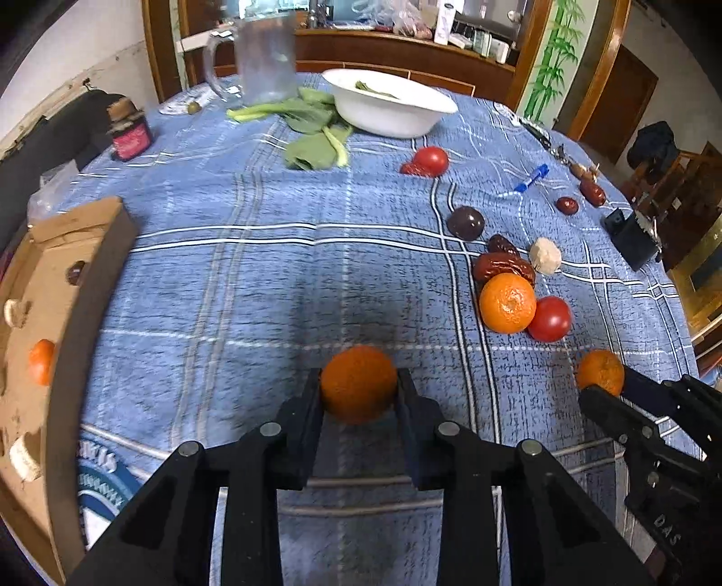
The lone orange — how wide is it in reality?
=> approximately 1.2 inches
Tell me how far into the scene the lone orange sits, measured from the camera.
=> approximately 3.8 inches
